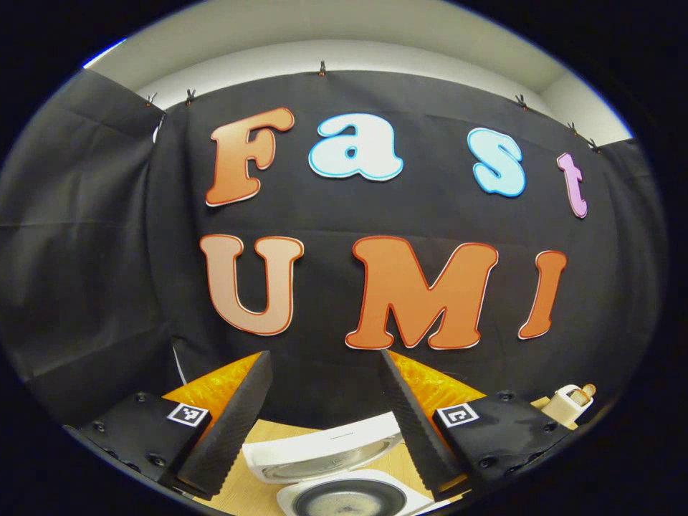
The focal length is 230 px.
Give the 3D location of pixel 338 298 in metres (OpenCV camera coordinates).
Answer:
(-0.012, 0.109, 0.536)

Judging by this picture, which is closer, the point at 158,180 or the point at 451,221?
the point at 451,221

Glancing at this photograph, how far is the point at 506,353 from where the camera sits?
0.50 metres

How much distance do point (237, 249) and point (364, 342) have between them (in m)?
0.43

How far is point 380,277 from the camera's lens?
1.691ft

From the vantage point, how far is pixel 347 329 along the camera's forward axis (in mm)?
539

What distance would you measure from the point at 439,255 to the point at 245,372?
0.49 m

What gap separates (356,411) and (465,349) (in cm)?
38.2

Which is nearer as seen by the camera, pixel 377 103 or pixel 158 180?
pixel 377 103

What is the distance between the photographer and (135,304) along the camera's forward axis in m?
0.48

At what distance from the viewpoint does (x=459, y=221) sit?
0.50 m

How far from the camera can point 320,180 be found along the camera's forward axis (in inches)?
20.90

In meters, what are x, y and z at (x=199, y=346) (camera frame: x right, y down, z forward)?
(-0.516, 0.368, 0.651)

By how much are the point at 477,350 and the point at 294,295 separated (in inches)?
20.94

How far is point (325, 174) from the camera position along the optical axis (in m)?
0.53

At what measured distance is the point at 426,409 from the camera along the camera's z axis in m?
0.07

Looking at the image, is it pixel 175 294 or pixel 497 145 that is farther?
pixel 175 294
